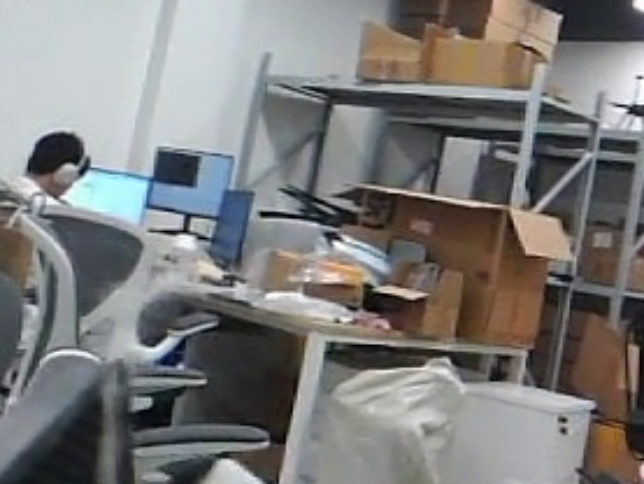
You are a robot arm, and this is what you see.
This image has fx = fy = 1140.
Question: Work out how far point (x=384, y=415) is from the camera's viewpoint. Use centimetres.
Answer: Looks like 325.7 cm.

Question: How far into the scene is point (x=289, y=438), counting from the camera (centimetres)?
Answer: Point (x=289, y=438) sits about 352.1 cm away.

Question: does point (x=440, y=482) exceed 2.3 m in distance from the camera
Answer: yes

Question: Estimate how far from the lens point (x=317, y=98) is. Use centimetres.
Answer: That's 569.2 cm.

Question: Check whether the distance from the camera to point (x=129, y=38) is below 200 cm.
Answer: no

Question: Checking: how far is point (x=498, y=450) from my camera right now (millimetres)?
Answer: Around 3623 mm.

